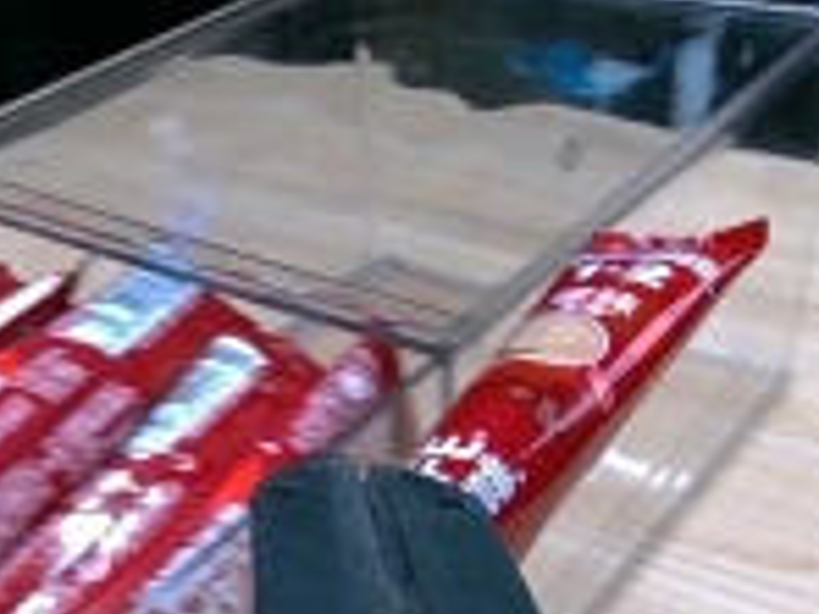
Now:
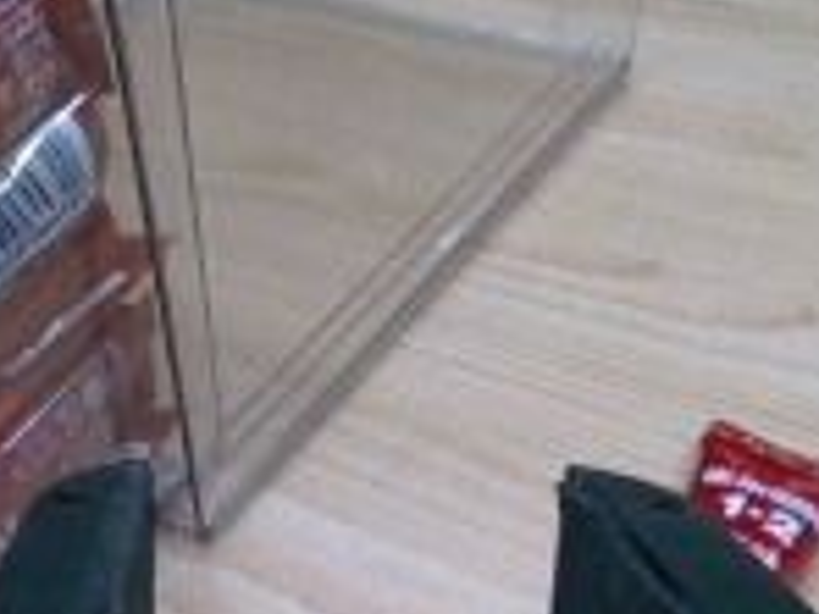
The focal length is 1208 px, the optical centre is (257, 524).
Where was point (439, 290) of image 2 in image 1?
[633, 573]
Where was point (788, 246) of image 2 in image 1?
out of view
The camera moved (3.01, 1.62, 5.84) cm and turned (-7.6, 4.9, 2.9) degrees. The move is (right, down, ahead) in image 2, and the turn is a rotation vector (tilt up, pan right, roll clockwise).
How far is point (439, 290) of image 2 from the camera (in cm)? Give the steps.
Match in image 1: (633, 573)
Lens distortion: small
With the camera's turn undone = (633, 573) rotated by (7.6, -4.9, -2.9) degrees = (522, 397)
Parallax in y = 397 - 290 = 107 px
Pixels from centre = 397 - 524 = -127 px
Depth = (focal length · move down - pixels from centre · move ahead) / parallax = (1208 · 1.62 - (-127) · 5.84) / 107 = (1956.96 - (-741.68)) / 107 = 2698.64 / 107 = 25.2 cm
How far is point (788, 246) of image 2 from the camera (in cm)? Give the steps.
Match in image 1: out of view, so can't triangulate
Depth by eye ≈ 25.4 cm
